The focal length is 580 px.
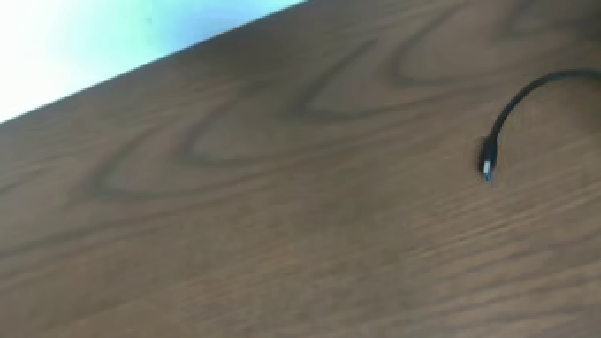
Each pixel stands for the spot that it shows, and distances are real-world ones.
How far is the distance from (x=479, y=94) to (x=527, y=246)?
0.453ft

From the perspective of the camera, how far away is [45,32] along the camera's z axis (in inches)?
18.60

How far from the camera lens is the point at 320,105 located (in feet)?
1.708

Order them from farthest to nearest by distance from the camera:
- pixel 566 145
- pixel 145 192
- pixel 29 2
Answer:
pixel 145 192, pixel 566 145, pixel 29 2

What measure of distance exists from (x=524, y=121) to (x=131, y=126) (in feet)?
1.152

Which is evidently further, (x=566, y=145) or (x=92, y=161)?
(x=92, y=161)

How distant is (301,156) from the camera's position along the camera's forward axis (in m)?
0.507

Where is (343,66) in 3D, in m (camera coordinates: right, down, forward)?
(0.039, -0.093, 0.531)

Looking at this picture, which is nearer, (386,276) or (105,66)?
(386,276)

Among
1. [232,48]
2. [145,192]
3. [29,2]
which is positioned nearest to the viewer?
[29,2]

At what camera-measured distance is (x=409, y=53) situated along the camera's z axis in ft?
1.727

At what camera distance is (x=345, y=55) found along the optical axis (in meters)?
0.534

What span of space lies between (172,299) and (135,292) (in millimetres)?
34

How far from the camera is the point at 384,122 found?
50.8 cm

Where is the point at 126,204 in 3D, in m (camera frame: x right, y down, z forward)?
(-0.156, 0.032, 0.512)

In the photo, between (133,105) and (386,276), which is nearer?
(386,276)

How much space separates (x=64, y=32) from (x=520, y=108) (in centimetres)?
39.0

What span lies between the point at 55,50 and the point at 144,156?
4.60 inches

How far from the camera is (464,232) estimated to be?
18.40 inches

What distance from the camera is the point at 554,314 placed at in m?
0.438

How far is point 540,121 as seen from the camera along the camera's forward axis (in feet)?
1.611

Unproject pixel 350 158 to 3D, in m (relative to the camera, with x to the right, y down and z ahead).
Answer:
(0.043, -0.009, 0.500)

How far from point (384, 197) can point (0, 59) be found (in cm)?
34.1
